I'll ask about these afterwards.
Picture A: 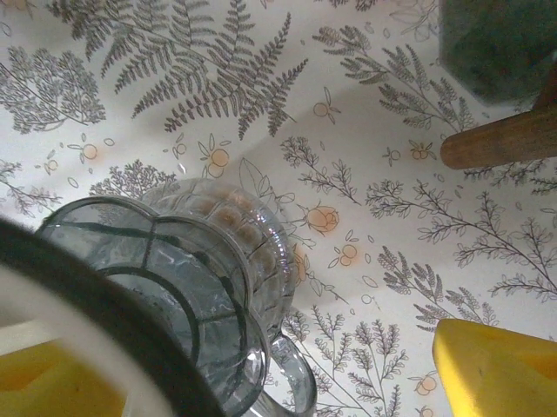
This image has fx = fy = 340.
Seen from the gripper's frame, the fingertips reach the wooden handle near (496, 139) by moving 9.1 cm to the right, 3.8 cm up and 7.1 cm forward.
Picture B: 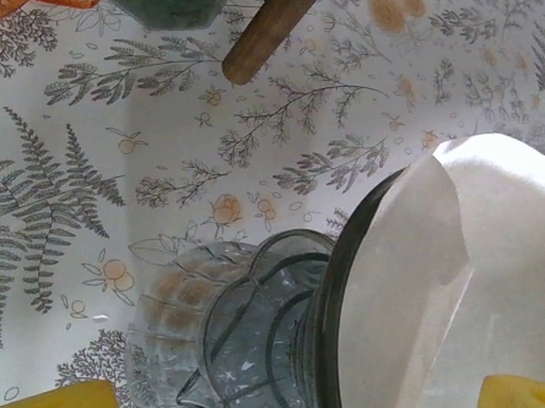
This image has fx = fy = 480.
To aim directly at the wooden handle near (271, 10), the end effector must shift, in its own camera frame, up.
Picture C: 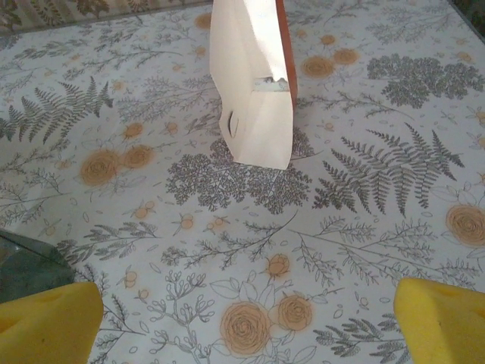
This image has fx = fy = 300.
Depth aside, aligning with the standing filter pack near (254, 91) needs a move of 0.8 cm to the right and 3.6 cm up.
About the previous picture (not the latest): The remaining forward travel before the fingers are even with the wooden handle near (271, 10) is 18.9 cm.
